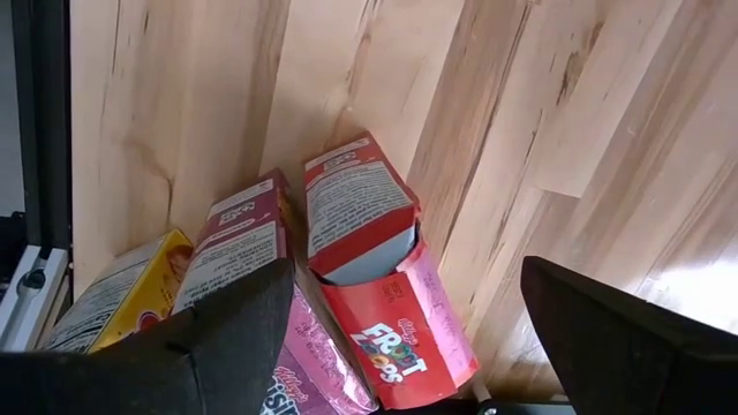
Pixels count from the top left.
Comparing the point at (69, 266) and the red box near (375, 277), the more distant object is the point at (69, 266).
From the camera's viewpoint, the closer of the yellow box near (121, 293) and the pink box near (249, 249) is the pink box.
In camera coordinates, the point at (201, 82) has a depth of 19.5 centimeters.
Along the camera's viewing axis, the point at (129, 23) is 17.9 centimeters out.
The nearer to the camera, of the point at (670, 50) and the point at (344, 367), is the point at (344, 367).
The point at (362, 97) lies at roughly 21.4 centimeters from the camera.
